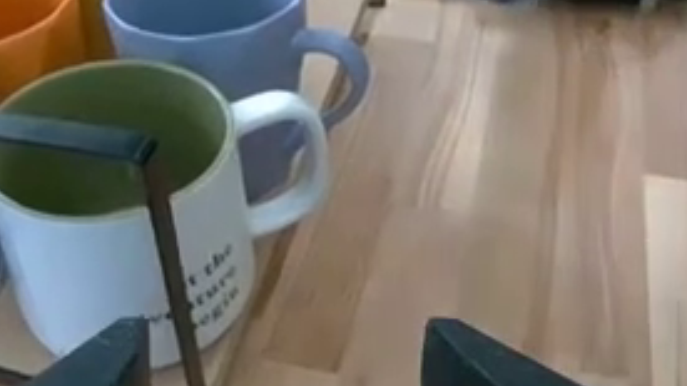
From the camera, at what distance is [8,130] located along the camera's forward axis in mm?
213

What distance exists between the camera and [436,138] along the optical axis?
1.641ft

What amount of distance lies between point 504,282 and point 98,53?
230 mm

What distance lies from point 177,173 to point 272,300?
11.6 centimetres

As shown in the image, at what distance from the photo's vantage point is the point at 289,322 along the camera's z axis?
391 millimetres

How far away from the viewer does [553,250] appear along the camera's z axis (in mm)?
431

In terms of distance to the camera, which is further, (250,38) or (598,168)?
(598,168)

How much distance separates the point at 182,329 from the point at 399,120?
280 mm

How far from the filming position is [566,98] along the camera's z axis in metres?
0.531

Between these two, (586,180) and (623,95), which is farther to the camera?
(623,95)

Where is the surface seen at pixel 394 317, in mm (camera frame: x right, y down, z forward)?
(23, 60, 396)

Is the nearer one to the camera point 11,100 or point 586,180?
point 11,100

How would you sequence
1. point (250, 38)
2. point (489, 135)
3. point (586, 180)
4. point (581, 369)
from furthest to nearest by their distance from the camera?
point (489, 135) → point (586, 180) → point (581, 369) → point (250, 38)

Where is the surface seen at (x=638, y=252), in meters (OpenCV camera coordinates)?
(0.146, 0.031, 0.431)

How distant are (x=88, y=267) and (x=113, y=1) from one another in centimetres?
13.8

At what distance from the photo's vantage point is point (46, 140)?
0.208m

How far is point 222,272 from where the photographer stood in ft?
0.982

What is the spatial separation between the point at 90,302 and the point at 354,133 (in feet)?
0.845

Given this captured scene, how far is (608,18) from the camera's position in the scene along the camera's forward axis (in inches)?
23.62

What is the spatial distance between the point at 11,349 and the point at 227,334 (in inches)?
3.53

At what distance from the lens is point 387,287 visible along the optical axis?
409 mm

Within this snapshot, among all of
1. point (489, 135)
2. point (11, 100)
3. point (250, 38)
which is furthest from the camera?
point (489, 135)

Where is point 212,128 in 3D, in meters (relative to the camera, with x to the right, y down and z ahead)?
(-0.049, -0.024, 0.298)
